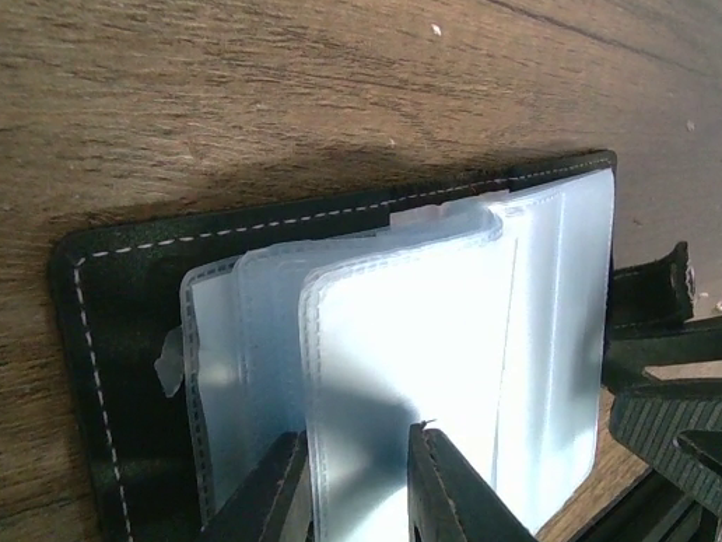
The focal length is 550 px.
1. what depth is point (525, 399) at
Answer in cm. A rough figure will do.
13 cm
2. Is point (433, 118) more remote from the camera than the top sleeve at (410, 328)? Reply YES or NO.
YES
3. distance from camera to point (452, 517), in cm? A rough figure will do.
6 cm
4. Report the depth value at point (21, 235). Answer in cm. A rough figure will do.
7 cm
